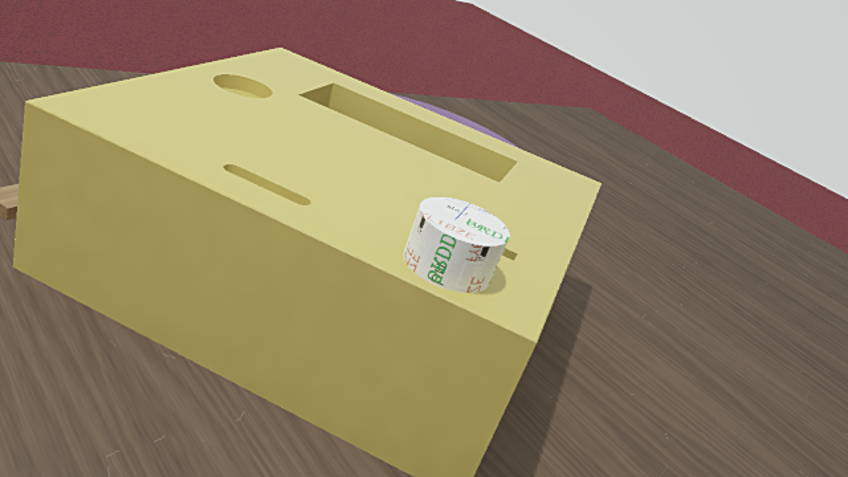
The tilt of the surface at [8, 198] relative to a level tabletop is 1 deg.
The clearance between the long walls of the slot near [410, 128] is 4.3 centimetres.
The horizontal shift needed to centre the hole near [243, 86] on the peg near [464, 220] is 16.4 centimetres.
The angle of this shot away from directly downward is 64 deg.
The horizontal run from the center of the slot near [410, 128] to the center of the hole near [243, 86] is 8.8 centimetres.
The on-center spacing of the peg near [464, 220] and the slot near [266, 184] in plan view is 7.5 centimetres.
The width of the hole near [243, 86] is 2.9 centimetres.
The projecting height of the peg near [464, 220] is 1.9 centimetres.
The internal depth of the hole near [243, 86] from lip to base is 0.7 centimetres.
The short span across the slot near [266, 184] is 0.8 centimetres.
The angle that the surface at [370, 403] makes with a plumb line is 0 deg.
